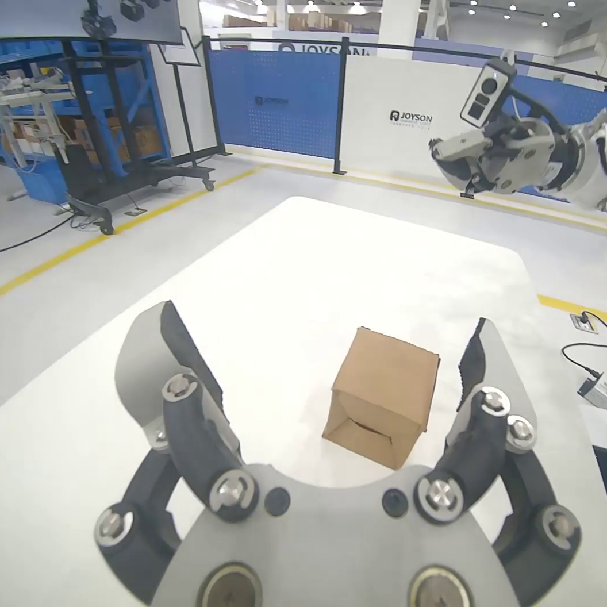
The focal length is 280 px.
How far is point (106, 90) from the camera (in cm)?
185.2
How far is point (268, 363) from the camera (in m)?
0.326
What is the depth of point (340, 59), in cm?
244.7
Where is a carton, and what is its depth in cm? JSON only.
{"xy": [383, 395], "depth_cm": 21.3}
